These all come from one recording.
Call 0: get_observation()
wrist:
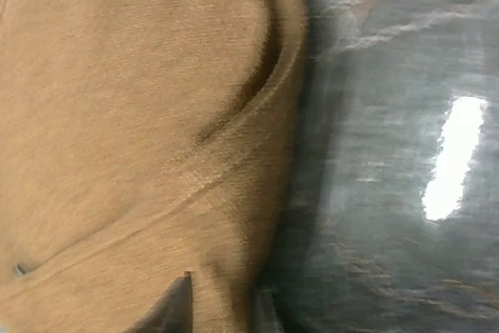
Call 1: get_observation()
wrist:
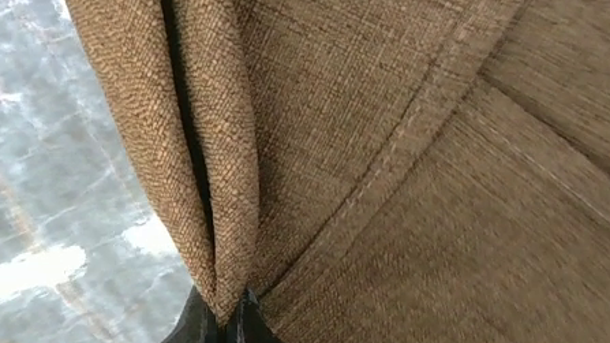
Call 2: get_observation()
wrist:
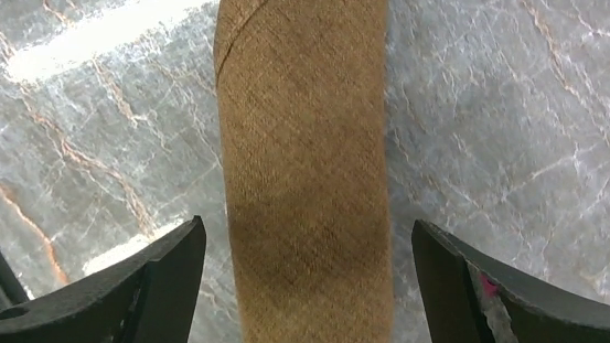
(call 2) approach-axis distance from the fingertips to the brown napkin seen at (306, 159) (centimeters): 2.1
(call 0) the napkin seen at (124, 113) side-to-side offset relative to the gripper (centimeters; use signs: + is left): 4.0
